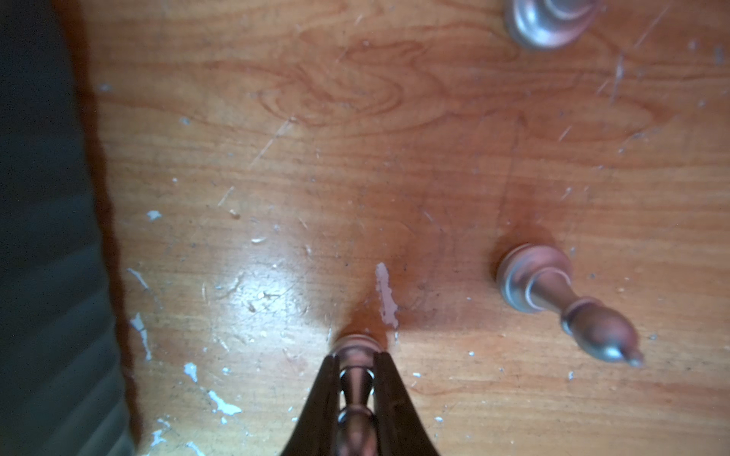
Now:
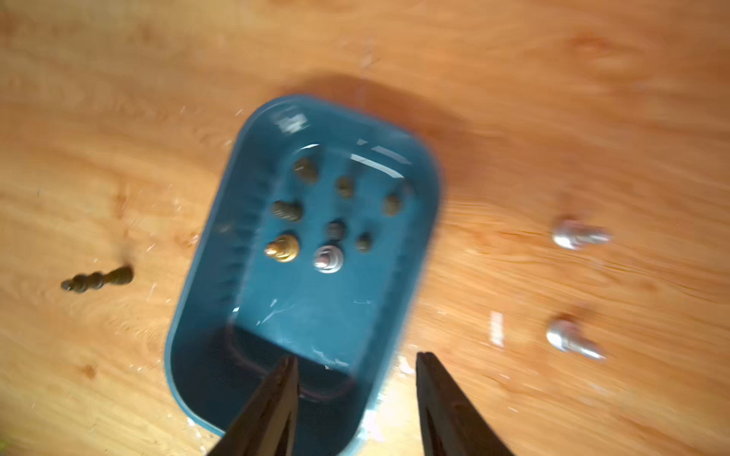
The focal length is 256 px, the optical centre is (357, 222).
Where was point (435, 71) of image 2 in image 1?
out of view
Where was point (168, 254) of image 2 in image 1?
out of view
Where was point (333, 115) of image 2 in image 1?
out of view
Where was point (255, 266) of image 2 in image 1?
out of view
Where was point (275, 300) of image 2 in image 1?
out of view
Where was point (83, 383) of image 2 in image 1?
out of view
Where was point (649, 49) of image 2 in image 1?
out of view
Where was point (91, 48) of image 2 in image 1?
out of view
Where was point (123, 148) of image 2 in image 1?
out of view
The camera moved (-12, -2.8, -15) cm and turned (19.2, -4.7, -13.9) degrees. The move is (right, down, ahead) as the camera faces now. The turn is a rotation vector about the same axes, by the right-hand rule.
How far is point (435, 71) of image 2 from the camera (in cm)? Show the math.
In image 1: out of view, so can't triangulate
Estimated depth ≈ 25.3 cm
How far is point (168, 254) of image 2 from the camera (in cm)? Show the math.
In image 1: out of view, so can't triangulate
Estimated depth ≈ 27.4 cm
